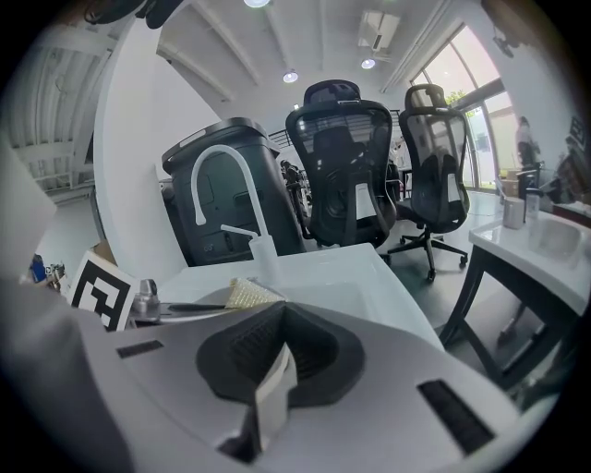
Question: How far into the scene is the surface at x=374, y=275, counting from the camera? Use centimeters. Digits only.
Answer: 24.2

Question: What's the spatial distance between the surface at x=174, y=161 and the surface at x=252, y=200? Use centimeters. Digits only.
Answer: 52.9

Question: which is nearer, the surface at x=246, y=322 or the surface at x=374, y=288
Answer: surface at x=246, y=322

Question: I want to know how far the surface at x=374, y=288 is from the surface at x=246, y=322. Use centimeters. Digits only.
Answer: 23.2

Question: depth from camera for the surface at x=252, y=200
Use centimeters. Digits only.
Answer: 28.2

Question: Give an estimate of the distance between the surface at x=208, y=211 and the surface at x=374, y=275. Use centimeters. Digits only.
Answer: 62.3

Question: depth from camera for the surface at x=174, y=161
Use centimeters. Digits only.
Answer: 46.3

